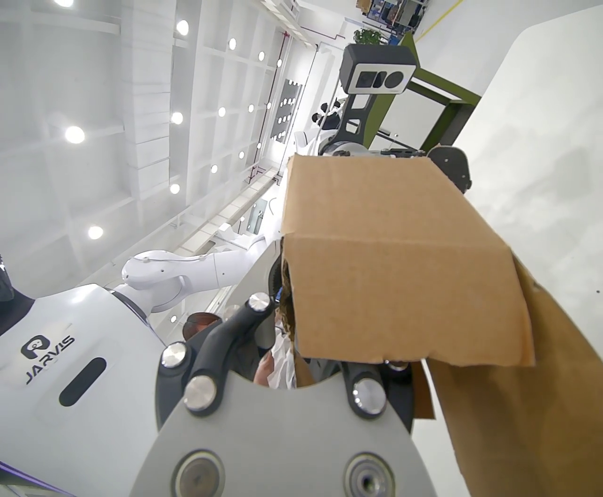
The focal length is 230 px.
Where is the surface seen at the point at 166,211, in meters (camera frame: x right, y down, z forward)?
(-2.813, -0.598, 4.802)

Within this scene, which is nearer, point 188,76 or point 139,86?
point 139,86

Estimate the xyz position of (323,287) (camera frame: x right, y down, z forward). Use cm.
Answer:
(0.8, 1.5, 6.8)

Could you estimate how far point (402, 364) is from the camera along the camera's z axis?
0.064 metres

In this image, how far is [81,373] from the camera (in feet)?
0.918

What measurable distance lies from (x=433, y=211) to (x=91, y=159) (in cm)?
481.0

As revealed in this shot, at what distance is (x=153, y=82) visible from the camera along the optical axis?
3.610 metres

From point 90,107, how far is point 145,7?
172.8 cm

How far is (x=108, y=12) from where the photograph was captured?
2821 millimetres

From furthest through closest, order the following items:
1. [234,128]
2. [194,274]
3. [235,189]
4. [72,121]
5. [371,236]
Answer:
1. [235,189]
2. [234,128]
3. [72,121]
4. [194,274]
5. [371,236]

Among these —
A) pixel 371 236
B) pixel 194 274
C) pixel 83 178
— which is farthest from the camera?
pixel 83 178

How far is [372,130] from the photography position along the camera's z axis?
0.690 m

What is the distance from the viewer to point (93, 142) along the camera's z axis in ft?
10.877

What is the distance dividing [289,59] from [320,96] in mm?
1343

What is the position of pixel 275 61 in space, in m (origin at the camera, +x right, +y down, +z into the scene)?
(-0.579, -4.872, 5.976)

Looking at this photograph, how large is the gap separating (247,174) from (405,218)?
7307 millimetres

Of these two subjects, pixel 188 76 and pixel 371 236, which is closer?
pixel 371 236

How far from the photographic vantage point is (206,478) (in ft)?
0.141

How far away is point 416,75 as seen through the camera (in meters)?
0.607

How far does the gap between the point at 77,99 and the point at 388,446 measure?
4.796 metres

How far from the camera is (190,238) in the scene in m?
5.467

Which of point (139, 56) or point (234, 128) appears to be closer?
point (139, 56)

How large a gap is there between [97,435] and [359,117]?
53.4 cm
